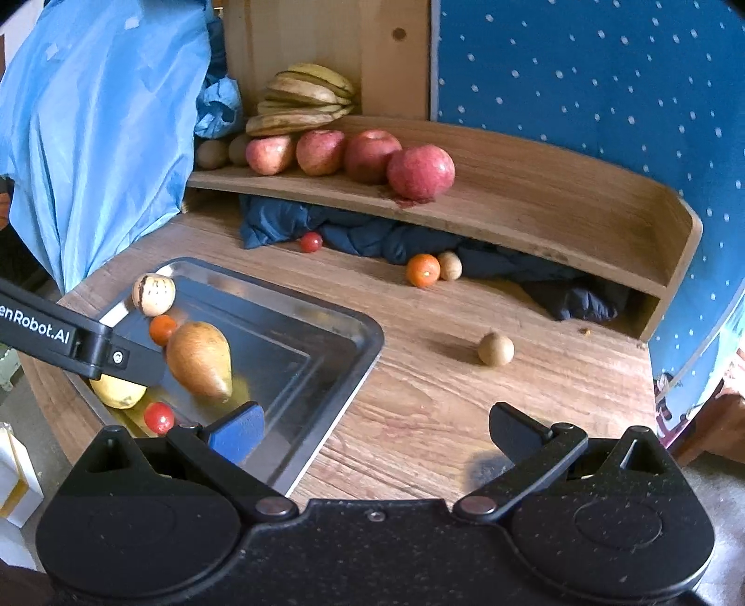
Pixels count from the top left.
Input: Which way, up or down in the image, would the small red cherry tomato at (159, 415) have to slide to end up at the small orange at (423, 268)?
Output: Up
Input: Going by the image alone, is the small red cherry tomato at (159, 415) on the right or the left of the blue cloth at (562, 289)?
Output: Left
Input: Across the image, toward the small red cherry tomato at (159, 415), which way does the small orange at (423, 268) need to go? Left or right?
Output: Left
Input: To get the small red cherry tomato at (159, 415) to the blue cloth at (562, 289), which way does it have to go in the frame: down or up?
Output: Up
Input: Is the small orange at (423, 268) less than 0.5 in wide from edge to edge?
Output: No
